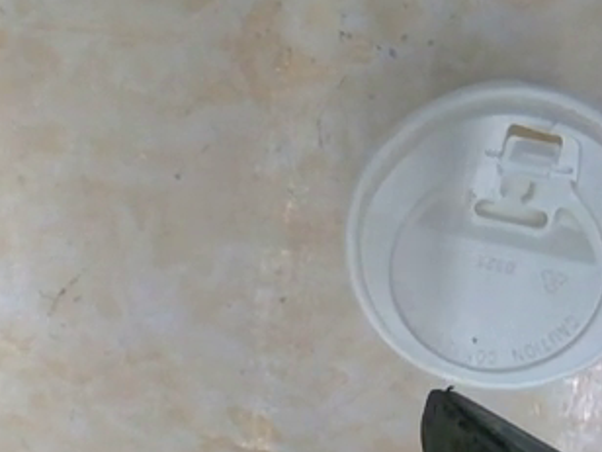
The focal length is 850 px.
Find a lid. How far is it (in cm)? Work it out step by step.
Pixel: (505, 222)
Endpoints: (507, 83), (507, 386)
Apparent size = 386 - 83 = 303 px
True size ≈ 8.6 cm
Distance = focal length · true size / apparent size = 850 · 8.6 / 303 = 24.1 cm
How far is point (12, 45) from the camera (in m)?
0.384
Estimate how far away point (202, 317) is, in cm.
39.2
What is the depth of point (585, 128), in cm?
22.2
